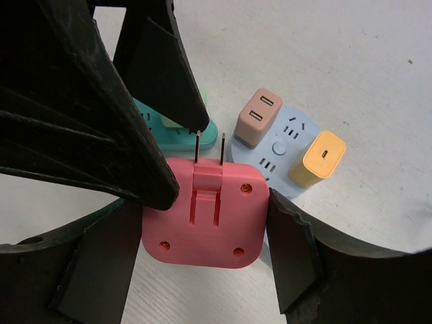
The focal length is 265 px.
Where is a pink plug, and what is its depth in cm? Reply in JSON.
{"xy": [205, 208], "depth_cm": 13.3}
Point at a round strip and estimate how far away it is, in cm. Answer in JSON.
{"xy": [254, 154], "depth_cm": 26.5}
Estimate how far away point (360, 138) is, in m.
0.312
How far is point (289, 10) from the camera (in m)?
0.361
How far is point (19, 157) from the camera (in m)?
0.093
